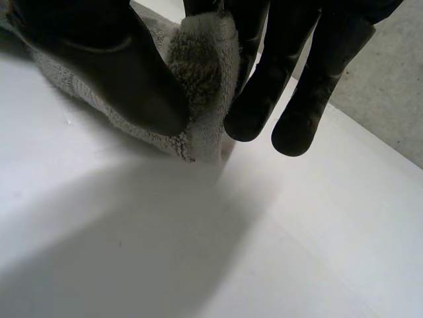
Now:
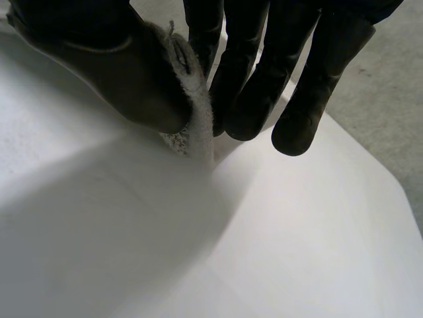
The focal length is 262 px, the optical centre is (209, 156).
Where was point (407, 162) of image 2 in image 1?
out of view
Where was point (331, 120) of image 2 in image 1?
[412, 164]
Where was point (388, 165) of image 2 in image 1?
out of view
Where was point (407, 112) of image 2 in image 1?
out of view
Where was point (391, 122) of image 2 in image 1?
out of view
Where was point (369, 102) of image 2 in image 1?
out of view
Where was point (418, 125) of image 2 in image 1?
out of view
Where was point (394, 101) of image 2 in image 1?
out of view
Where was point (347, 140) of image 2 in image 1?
out of view
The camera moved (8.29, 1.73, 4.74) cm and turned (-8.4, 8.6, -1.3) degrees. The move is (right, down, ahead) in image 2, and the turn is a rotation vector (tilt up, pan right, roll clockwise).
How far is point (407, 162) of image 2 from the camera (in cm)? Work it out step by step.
Same point in image 1: out of view, so can't triangulate
Depth ~ 55.8 cm
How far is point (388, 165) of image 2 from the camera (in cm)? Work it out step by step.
Same point in image 1: out of view, so can't triangulate
Depth ~ 57.7 cm
